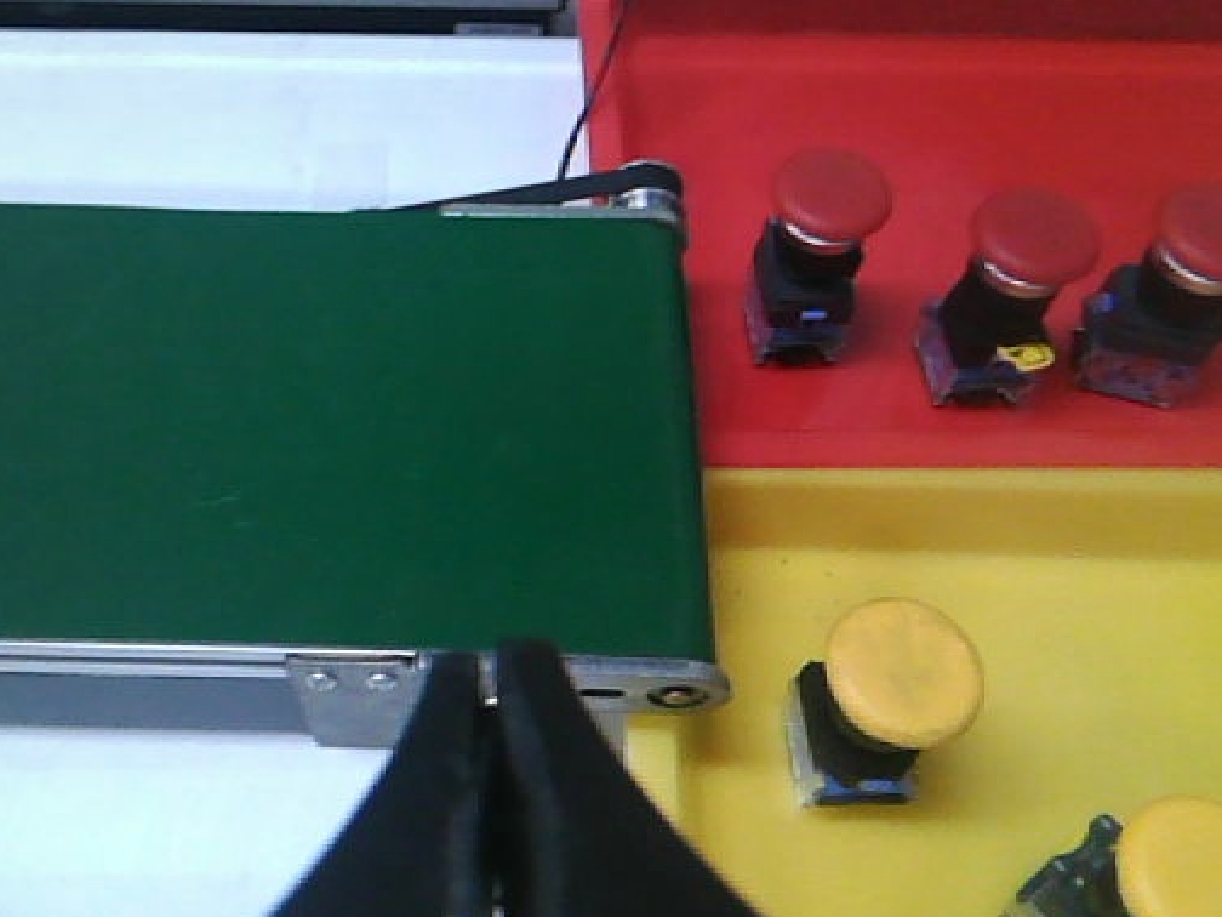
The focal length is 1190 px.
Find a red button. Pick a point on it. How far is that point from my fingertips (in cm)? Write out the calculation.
Where the fingertips would meet: pixel (515, 743), depth ≈ 11.7 cm
Red button: pixel (828, 190), depth ≈ 38.0 cm
Ahead = object depth − fingertip depth = 38.0 − 11.7 = 26.3 cm
Right of the fingertips ≈ 10.6 cm
Down from the fingertips ≈ -10.3 cm
Total distance = √(ahead² + right² + down²) = √(26.3² + 10.6² + (-10.3)²) = 30.2 cm
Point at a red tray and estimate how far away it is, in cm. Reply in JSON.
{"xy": [1104, 78], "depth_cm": 51.8}
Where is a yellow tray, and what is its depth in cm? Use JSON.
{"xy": [1109, 590], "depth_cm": 38.7}
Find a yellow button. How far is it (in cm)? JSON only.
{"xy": [1189, 857], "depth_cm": 27.0}
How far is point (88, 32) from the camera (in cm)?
54.2
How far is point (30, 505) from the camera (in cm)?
32.7
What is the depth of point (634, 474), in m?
0.33
